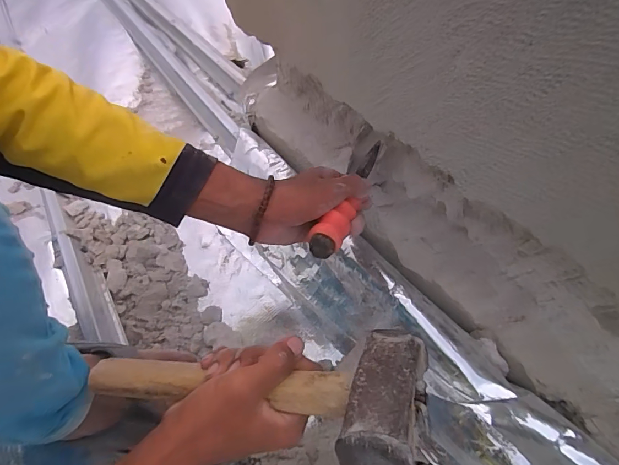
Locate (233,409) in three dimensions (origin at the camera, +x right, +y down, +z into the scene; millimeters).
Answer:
(-52, 119, 259)

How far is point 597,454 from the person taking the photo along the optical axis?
30.7 centimetres

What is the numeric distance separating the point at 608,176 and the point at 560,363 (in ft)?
0.694

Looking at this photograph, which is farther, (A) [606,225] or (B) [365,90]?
(B) [365,90]

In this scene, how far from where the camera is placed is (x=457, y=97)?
28.4cm

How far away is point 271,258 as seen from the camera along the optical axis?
529 mm

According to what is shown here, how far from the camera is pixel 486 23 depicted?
241 mm

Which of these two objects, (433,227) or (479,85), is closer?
(479,85)

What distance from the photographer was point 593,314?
31.7 centimetres

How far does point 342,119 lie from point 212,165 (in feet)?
0.839

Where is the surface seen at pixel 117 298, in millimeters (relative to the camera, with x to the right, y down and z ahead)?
(-275, 95, 550)

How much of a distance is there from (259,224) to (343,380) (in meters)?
0.148

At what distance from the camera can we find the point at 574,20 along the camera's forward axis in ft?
0.655

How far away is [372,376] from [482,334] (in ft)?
0.621

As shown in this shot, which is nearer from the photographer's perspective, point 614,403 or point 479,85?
point 479,85

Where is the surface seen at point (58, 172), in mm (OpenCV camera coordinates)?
(-200, -47, 305)

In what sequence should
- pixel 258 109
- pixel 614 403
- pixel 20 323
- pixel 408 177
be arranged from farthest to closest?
pixel 258 109, pixel 408 177, pixel 614 403, pixel 20 323

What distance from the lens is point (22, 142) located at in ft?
0.936

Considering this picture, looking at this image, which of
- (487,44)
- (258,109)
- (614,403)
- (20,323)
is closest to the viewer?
(20,323)

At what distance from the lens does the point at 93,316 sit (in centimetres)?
51.2

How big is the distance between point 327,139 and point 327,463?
15.72 inches

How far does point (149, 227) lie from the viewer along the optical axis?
0.610m

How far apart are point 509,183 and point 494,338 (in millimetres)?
177
